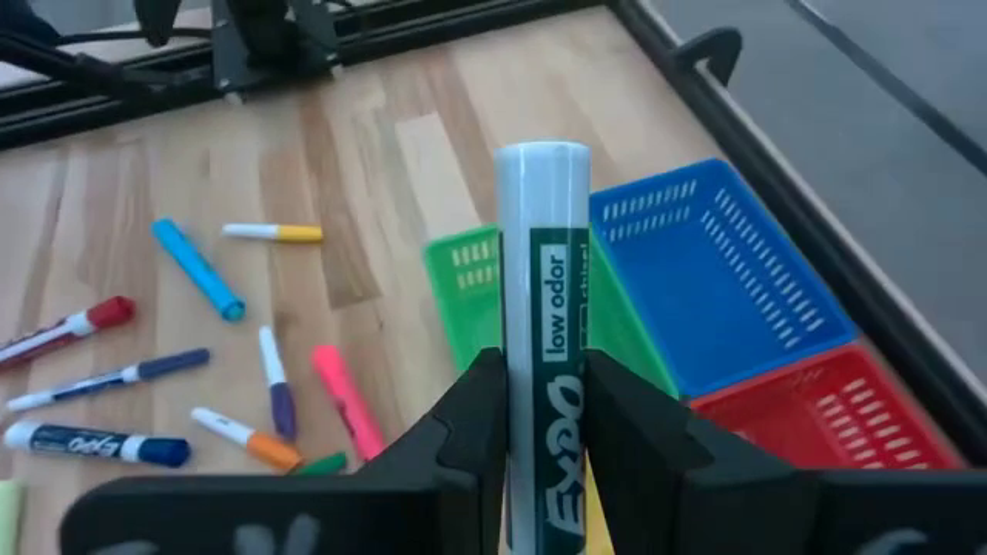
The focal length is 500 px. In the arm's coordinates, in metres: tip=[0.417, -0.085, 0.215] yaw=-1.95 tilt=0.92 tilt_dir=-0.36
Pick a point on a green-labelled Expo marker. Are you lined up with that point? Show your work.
Green-labelled Expo marker: pixel (543, 278)
Where the gripper would land if it went straight down: (542, 364)
Gap right in the image ~ -0.001 m
Gap up in the image ~ 0.006 m
Image right, in the arm's axes = (cos(yaw), sin(yaw)) = (cos(-1.95), sin(-1.95)) = (-0.370, -0.929)
Image up, in the arm's axes = (-sin(yaw), cos(yaw)) = (0.929, -0.370)
Move = gap right * image right + gap up * image up = -0.001 * (-0.370, -0.929) + 0.006 * (0.929, -0.370) = (0.006, -0.001) m
Target = tip + move = (0.417, -0.085) + (0.006, -0.001) = (0.423, -0.086) m
Length of the move = sqrt(0.006**2 + (-0.001)**2) = 0.006 m
Lined up (within 0.02 m)? 0.006 < 0.02, so yes
